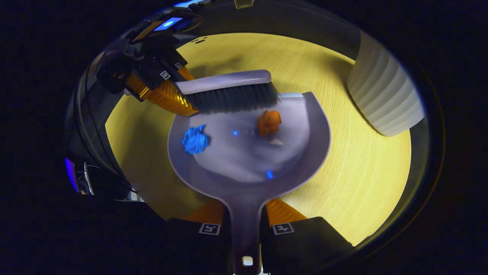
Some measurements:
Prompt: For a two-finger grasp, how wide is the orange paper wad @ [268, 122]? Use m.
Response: 0.033 m

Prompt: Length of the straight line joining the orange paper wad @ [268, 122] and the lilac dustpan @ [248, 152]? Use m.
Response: 0.051 m

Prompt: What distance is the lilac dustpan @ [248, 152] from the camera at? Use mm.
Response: 154 mm

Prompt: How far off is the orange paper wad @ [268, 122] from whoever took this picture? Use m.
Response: 0.150 m

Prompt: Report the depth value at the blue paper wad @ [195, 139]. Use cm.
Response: 16.0 cm

